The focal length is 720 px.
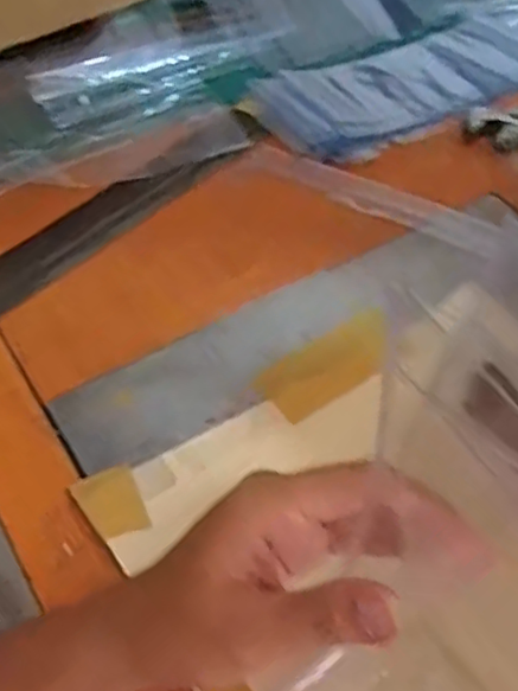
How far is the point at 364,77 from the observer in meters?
0.682

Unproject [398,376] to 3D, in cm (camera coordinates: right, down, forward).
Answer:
(9.0, 2.0, 46.2)

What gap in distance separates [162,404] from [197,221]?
17.6cm

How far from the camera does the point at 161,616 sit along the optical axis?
289mm

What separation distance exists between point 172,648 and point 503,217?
17.80 inches

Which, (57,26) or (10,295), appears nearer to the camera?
(10,295)

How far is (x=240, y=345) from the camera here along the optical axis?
0.492 meters

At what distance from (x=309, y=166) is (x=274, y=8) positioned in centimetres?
28.3

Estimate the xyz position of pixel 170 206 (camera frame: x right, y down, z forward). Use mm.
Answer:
(-71, -111, 579)

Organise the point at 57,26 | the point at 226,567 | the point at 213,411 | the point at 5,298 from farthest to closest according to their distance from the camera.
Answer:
the point at 57,26 → the point at 5,298 → the point at 213,411 → the point at 226,567

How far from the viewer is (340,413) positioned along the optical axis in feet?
1.458

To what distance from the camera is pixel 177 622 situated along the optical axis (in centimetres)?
28.5

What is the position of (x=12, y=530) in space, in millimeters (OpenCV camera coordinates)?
(-138, 104, 408)

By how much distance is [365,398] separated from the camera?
44.8 cm

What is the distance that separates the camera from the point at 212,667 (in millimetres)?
283

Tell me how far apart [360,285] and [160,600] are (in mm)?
284

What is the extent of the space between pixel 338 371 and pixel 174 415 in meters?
0.108

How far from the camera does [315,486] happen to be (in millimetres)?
290

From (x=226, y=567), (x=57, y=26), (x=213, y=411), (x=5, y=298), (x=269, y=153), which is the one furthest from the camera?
(x=57, y=26)

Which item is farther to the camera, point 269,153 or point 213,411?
point 269,153

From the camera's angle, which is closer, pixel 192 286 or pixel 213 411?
pixel 213 411

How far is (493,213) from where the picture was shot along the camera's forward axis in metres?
0.603

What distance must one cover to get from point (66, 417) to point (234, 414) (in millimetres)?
104
